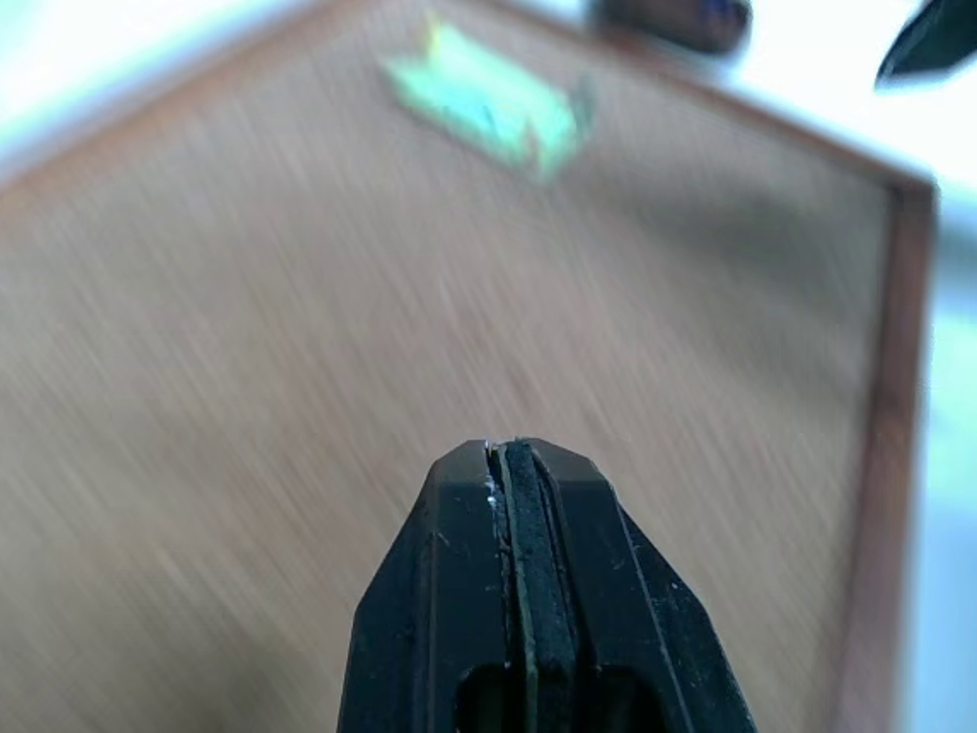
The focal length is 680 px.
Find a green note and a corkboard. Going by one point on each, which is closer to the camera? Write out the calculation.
Green note: at (526, 123), depth ≈ 28.8 cm
Corkboard: at (191, 358), depth ≈ 18.8 cm
Depths: 18.8 < 28.8
Answer: corkboard
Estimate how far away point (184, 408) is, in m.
0.178
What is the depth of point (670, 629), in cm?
6.3
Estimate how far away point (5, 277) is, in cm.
19.4
